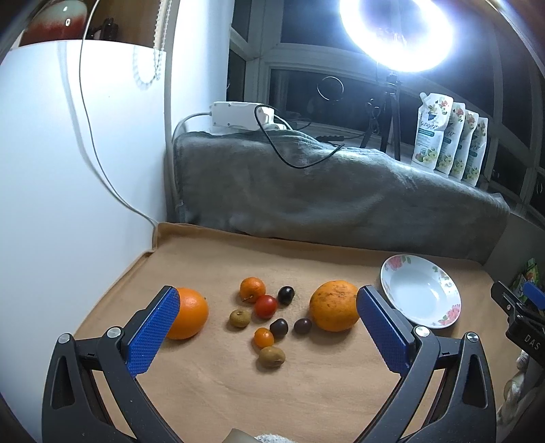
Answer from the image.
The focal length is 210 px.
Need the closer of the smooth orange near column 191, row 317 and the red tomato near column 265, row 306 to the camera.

the smooth orange

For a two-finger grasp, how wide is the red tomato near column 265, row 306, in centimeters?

3.0cm

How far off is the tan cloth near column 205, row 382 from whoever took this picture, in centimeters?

18.0cm

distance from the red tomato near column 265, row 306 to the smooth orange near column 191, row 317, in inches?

3.9in

